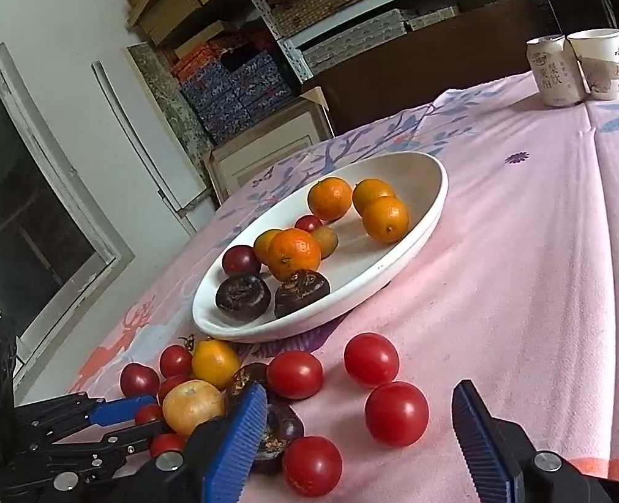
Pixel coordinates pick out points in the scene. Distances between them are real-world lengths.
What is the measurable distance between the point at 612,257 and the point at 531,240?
61mm

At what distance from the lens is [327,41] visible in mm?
1261

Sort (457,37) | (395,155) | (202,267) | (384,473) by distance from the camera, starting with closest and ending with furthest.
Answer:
(384,473) → (395,155) → (202,267) → (457,37)

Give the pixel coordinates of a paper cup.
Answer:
(600, 61)

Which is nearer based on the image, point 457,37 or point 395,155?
point 395,155

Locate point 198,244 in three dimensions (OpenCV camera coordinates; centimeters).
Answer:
(-19.2, -1.5, 63.4)

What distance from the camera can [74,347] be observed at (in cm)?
112.7

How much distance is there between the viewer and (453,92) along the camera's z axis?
24.91 inches

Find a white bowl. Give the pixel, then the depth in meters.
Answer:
(420, 237), 0.231 meters

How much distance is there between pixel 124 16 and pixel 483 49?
167.0cm

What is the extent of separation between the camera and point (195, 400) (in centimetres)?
22.9

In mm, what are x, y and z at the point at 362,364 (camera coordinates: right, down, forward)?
(27, 58, 187)

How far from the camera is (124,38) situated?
1.473 m

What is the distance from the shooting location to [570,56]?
0.334m

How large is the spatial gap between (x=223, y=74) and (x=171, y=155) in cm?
43.1

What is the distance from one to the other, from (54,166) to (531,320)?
165.9 cm

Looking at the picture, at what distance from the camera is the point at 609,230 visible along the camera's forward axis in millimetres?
178

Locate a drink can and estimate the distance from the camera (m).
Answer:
(554,71), 0.352 m

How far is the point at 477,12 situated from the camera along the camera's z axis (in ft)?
3.090

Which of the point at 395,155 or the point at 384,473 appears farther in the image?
the point at 395,155
